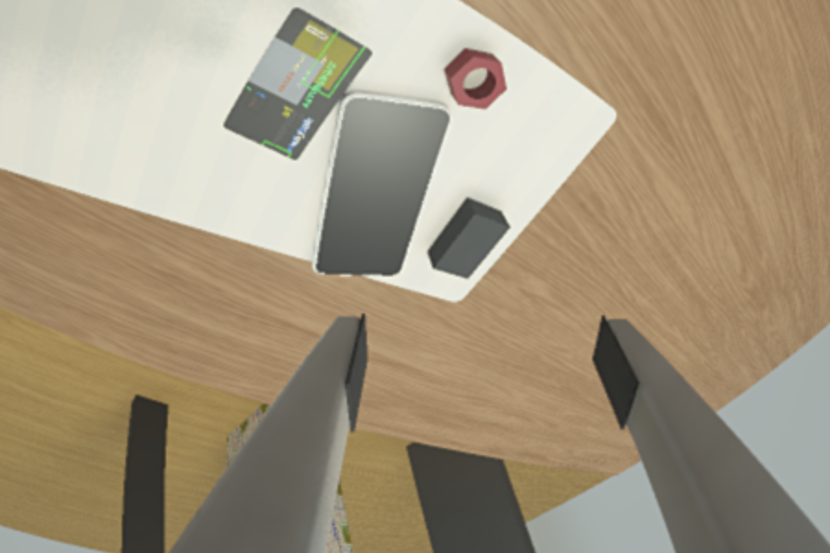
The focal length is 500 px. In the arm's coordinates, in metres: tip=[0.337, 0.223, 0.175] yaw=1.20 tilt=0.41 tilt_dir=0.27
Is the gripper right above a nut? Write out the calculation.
Nut: pixel (480, 91)
Spot straight below the gripper: (351, 12)
Gap right in the picture ≈ 0.075 m
Gap up in the picture ≈ -0.055 m
Picture right, in the arm's axes = (cos(yaw), sin(yaw)) = (cos(1.20), sin(1.20)) = (0.362, 0.932)
Picture up, in the arm's axes = (-sin(yaw), cos(yaw)) = (-0.932, 0.362)
Move = gap right × picture right + gap up × picture up = 0.075 × (0.362, 0.932) + (-0.055) × (-0.932, 0.362) = (0.078, 0.050) m
Goal = tip + move = (0.337, 0.223) + (0.078, 0.050) = (0.415, 0.273) m
Length of the move = √(0.078² + 0.050²) = 0.093 m
Lined up (within 0.02 m)? 0.093 ≥ 0.02, so no
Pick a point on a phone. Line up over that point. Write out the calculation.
Phone: pixel (377, 181)
Spot straight below the gripper: (351, 12)
Gap right in the picture ≈ 0.007 m
Gap up in the picture ≈ -0.112 m
Picture right, in the arm's axes = (cos(yaw), sin(yaw)) = (cos(1.20), sin(1.20)) = (0.362, 0.932)
Picture up, in the arm's axes = (-sin(yaw), cos(yaw)) = (-0.932, 0.362)
Move = gap right × picture right + gap up × picture up = 0.007 × (0.362, 0.932) + (-0.112) × (-0.932, 0.362) = (0.107, -0.034) m
Goal = tip + move = (0.337, 0.223) + (0.107, -0.034) = (0.444, 0.189) m
Length of the move = √(0.107² + (-0.034)²) = 0.112 m
Already lined up (within 0.02 m)? 0.112 ≥ 0.02, so no
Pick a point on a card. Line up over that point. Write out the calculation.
Card: pixel (296, 83)
Spot straight below the gripper: (351, 12)
Gap right in the picture ≈ -0.035 m
Gap up in the picture ≈ -0.039 m
Picture right, in the arm's axes = (cos(yaw), sin(yaw)) = (cos(1.20), sin(1.20)) = (0.362, 0.932)
Picture up, in the arm's axes = (-sin(yaw), cos(yaw)) = (-0.932, 0.362)
Move = gap right × picture right + gap up × picture up = -0.035 × (0.362, 0.932) + (-0.039) × (-0.932, 0.362) = (0.024, -0.047) m
Goal = tip + move = (0.337, 0.223) + (0.024, -0.047) = (0.361, 0.176) m
Length of the move = √(0.024² + (-0.047)²) = 0.053 m
Already lined up (within 0.02 m)? 0.053 ≥ 0.02, so no
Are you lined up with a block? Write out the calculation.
Block: pixel (467, 238)
Spot straight below the gripper: (351, 12)
Gap right in the picture ≈ 0.068 m
Gap up in the picture ≈ -0.164 m
Picture right, in the arm's axes = (cos(yaw), sin(yaw)) = (cos(1.20), sin(1.20)) = (0.362, 0.932)
Picture up, in the arm's axes = (-sin(yaw), cos(yaw)) = (-0.932, 0.362)
Move = gap right × picture right + gap up × picture up = 0.068 × (0.362, 0.932) + (-0.164) × (-0.932, 0.362) = (0.177, 0.004) m
Goal = tip + move = (0.337, 0.223) + (0.177, 0.004) = (0.514, 0.227) m
Length of the move = √(0.177² + 0.004²) = 0.177 m
Lined up (within 0.02 m)? 0.177 ≥ 0.02, so no
